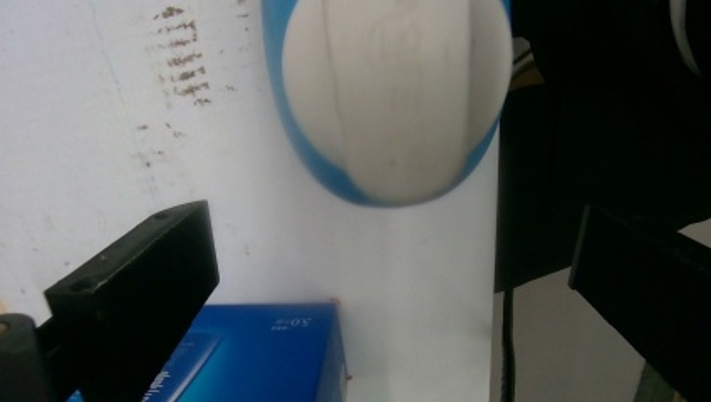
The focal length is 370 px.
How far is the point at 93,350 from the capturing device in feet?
0.198

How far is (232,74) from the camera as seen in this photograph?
28.2 centimetres

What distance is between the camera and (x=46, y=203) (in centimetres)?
33.5

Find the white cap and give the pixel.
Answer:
[394, 92]

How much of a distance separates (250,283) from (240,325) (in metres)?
0.040

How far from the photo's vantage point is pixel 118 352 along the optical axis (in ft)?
0.206

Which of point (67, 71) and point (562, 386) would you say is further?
point (562, 386)

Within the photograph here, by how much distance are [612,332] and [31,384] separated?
1335 mm

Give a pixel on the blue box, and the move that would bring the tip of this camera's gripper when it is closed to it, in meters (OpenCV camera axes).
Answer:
[252, 352], offset (-0.092, 0.113, 0.176)

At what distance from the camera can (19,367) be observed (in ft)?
0.169

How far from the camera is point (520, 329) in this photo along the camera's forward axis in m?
1.081

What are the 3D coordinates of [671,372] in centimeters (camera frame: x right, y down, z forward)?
(6.0, 3.3, 6.9)

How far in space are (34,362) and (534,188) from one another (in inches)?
16.17

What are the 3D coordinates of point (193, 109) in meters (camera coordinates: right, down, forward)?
(-0.132, -0.075, 0.294)

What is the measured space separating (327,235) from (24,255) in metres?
0.306

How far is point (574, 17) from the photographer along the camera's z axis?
1.153 ft

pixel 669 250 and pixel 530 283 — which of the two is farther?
pixel 530 283

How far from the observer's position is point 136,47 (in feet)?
0.922

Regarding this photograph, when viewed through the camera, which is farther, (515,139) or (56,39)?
(515,139)
